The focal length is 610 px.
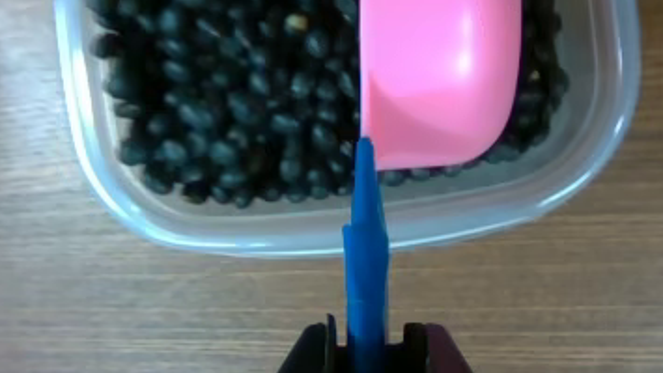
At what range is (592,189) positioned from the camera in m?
0.22

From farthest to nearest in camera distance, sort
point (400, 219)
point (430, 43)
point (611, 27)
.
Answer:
point (400, 219) → point (611, 27) → point (430, 43)

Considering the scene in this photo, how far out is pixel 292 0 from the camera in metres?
0.18

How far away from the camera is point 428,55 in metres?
0.13

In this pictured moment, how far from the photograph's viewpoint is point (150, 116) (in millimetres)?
186

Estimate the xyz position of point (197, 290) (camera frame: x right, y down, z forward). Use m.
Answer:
(-0.055, 0.042, 0.261)

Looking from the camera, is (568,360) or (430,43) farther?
(568,360)

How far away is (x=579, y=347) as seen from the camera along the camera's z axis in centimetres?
22.8

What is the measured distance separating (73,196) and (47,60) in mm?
59

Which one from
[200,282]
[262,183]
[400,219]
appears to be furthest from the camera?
[200,282]

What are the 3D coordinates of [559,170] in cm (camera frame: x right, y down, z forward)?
(6.1, -0.4, 15.7)

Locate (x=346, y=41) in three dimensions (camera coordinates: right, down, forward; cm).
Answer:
(0.5, -4.5, 18.4)

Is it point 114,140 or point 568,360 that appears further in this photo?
point 568,360

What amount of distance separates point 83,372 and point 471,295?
0.17m

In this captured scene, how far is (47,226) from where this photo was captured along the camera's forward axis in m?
0.27

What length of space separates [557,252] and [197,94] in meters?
0.14

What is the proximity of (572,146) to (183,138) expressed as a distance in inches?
4.46

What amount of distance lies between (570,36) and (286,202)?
0.337 feet

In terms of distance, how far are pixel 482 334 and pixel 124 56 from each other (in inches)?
6.42

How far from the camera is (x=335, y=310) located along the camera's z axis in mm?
249

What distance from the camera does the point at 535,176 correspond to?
0.16m

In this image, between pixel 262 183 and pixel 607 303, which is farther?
pixel 607 303

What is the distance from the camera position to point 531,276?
0.23 metres
